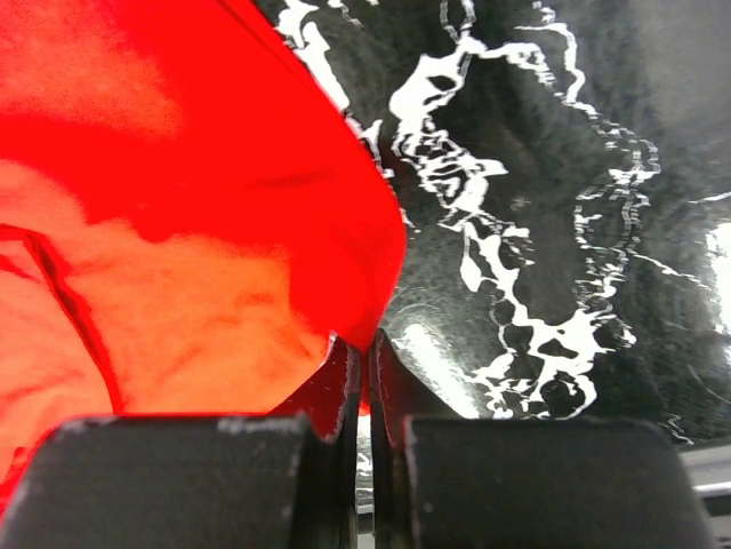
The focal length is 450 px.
<question>Length of the straight line joining the surface at (48,389) and the surface at (474,390) in centimeters? Leave out the unit.</question>
<answer>22.6</answer>
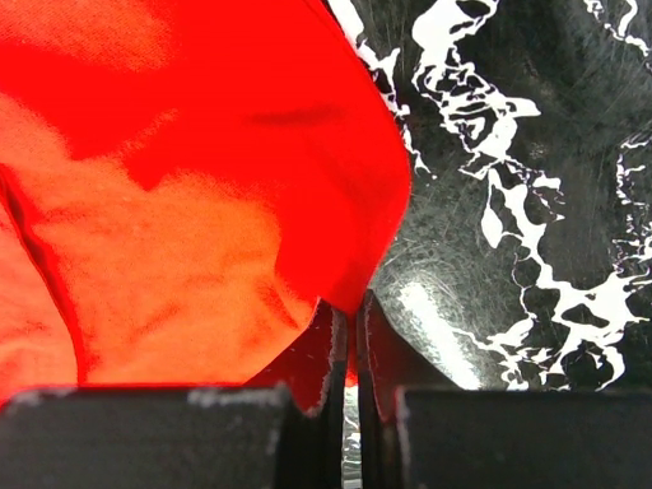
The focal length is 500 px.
<question>Length of the straight line joining the surface at (273,368) and the surface at (105,294) in centimeters? Leave out the unit.</question>
<answer>15.4</answer>
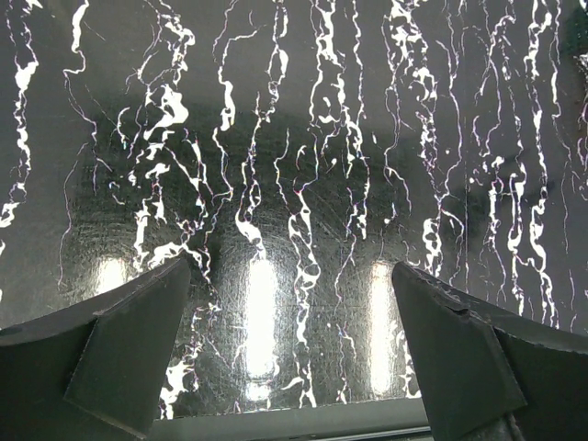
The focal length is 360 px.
<question>Length of the straight line joining the surface at (358,85) and the surface at (200,226) in centimeters? Leave out the unit.</question>
<answer>24.0</answer>
